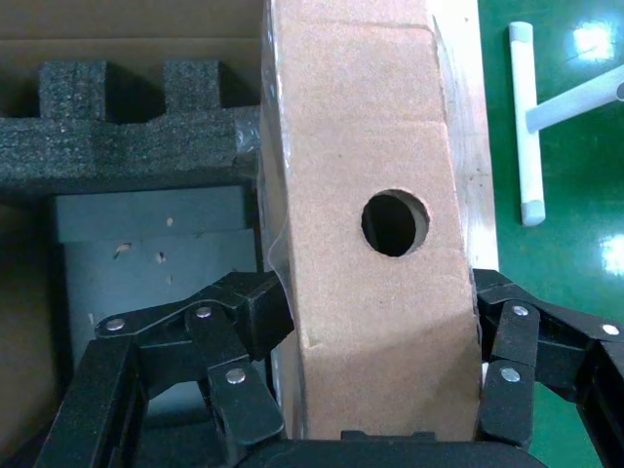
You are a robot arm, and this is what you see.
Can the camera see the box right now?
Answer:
Yes.
